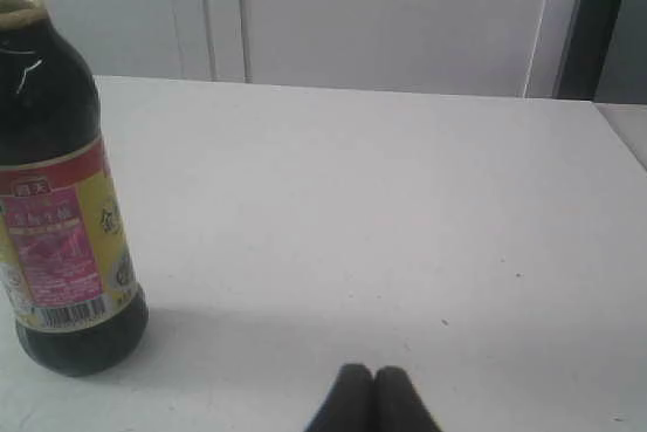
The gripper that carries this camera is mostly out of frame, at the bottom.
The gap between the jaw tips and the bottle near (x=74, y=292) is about twenty-two centimetres.
